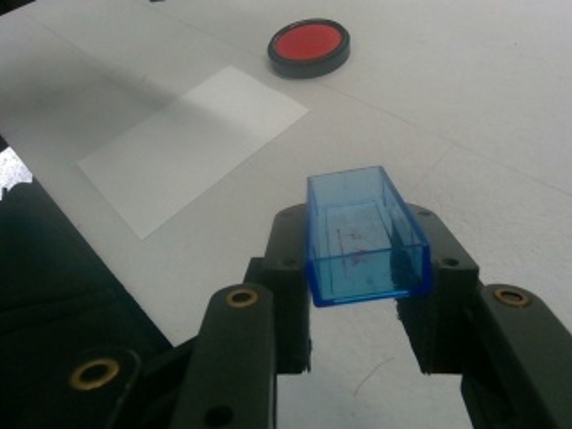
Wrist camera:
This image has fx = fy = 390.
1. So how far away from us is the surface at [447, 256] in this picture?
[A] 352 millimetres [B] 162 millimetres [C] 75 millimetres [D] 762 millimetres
[C]
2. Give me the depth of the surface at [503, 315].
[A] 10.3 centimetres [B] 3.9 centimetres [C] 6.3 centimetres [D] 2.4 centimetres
[C]
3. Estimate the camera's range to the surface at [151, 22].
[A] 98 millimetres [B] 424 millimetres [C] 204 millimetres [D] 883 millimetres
[B]
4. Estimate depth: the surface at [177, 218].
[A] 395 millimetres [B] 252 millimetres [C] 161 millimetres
[B]
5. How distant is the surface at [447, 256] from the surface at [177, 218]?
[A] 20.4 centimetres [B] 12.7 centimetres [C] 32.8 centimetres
[A]
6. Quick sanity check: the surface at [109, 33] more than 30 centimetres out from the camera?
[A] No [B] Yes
[B]
